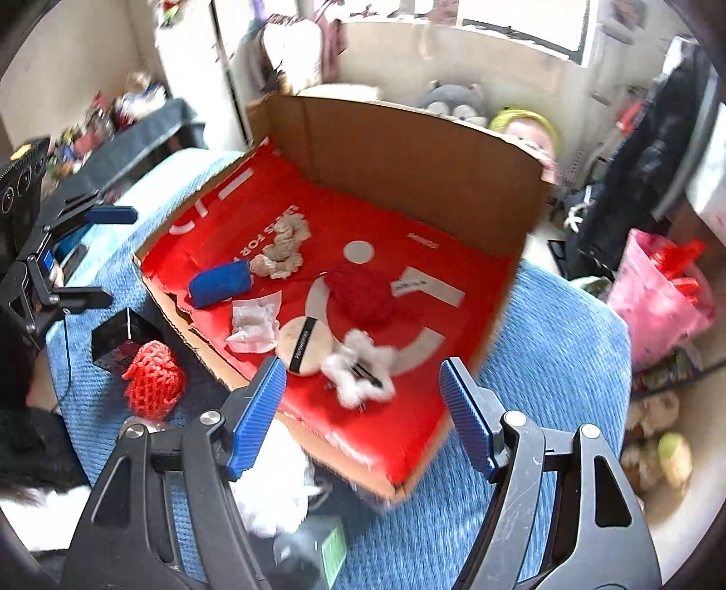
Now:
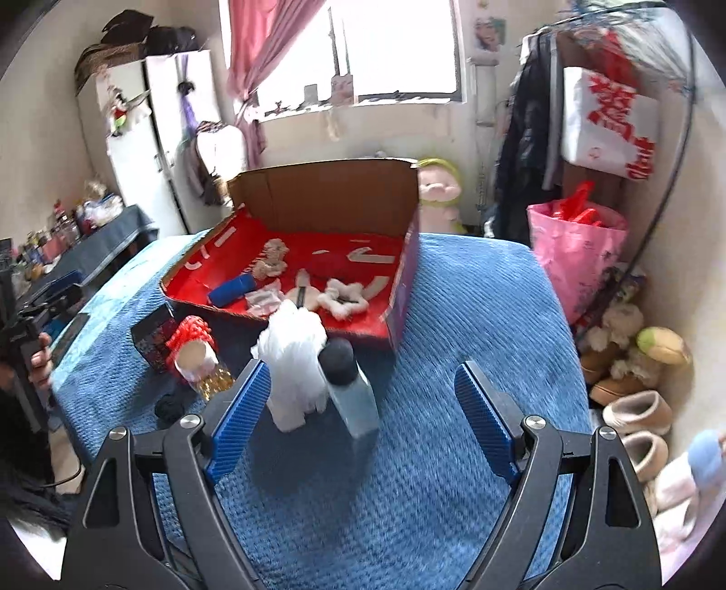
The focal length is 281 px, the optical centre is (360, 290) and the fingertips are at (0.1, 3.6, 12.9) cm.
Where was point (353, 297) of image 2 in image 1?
[377, 372]
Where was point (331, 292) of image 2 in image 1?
[347, 356]
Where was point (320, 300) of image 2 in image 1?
[325, 368]
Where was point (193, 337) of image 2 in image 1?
[149, 380]
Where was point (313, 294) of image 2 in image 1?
[321, 345]
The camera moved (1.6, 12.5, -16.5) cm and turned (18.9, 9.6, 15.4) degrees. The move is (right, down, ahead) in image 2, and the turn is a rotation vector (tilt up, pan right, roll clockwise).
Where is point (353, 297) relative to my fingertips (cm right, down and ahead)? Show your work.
Match in image 1: (377, 372)
Lens distortion: small
Corrected for the turn = (377, 372) rotated by (-18.9, -9.6, -15.4) degrees = (368, 484)
Shift in y = 484 - 297 = 187 px
Pixels from centre = 484 - 290 = 194 px
Depth = (focal length × move down - pixels from centre × move ahead) / shift = (281 × 12.5 - 194 × (-16.5)) / 187 = (3512.5 - (-3201)) / 187 = 6713.5 / 187 = 35.9 cm
Right of the camera = (x - centre x) × depth / focal length = (353 - 360) × 35.9 / 281 = -0.9 cm
Down from the camera = (y - centre y) × depth / focal length = (297 - 290) × 35.9 / 281 = 0.9 cm
From the fingertips = (right, down, depth) - fingertips = (-0.9, 0.9, 35.9) - (0.1, 3.6, 12.9) = (-1.0, -2.7, 23.0) cm
Would closing now pinch that exact spot? no
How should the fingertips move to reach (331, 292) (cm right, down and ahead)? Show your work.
Match in image 1: (347, 356)
Lens distortion: small
Corrected for the turn = (347, 356) rotated by (-18.9, -9.6, -15.4) degrees = (329, 476)
Shift in y = 476 - 292 = 184 px
Pixels from centre = 476 - 290 = 186 px
Depth = (focal length × move down - pixels from centre × move ahead) / shift = (281 × 12.5 - 186 × (-16.5)) / 184 = (3512.5 - (-3069)) / 184 = 6581.5 / 184 = 35.8 cm
Right of the camera = (x - centre x) × depth / focal length = (331 - 360) × 35.8 / 281 = -3.7 cm
Down from the camera = (y - centre y) × depth / focal length = (292 - 290) × 35.8 / 281 = 0.3 cm
From the fingertips = (right, down, depth) - fingertips = (-3.7, 0.3, 35.8) - (0.1, 3.6, 12.9) = (-3.8, -3.3, 22.9) cm
Would closing now pinch that exact spot? no
